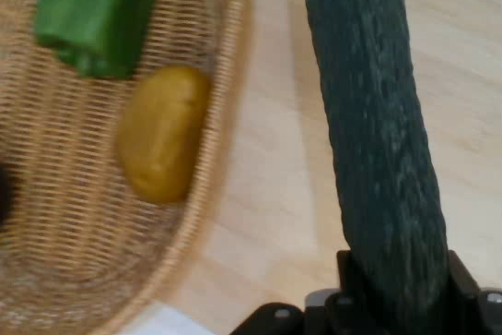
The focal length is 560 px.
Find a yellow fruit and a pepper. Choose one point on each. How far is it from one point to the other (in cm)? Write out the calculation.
Yellow fruit: pixel (160, 125), depth ≈ 34.7 cm
Pepper: pixel (93, 13), depth ≈ 36.2 cm
Gap across the image ≈ 8.7 cm
Depth gap = 36.2 - 34.7 = 1.5 cm
Total distance = sqrt(gap across the image^2 + depth gap^2) = sqrt(8.7^2 + 1.5^2) = 8.8 cm
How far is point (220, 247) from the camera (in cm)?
38.7
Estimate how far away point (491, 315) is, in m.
0.13
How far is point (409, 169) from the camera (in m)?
0.15
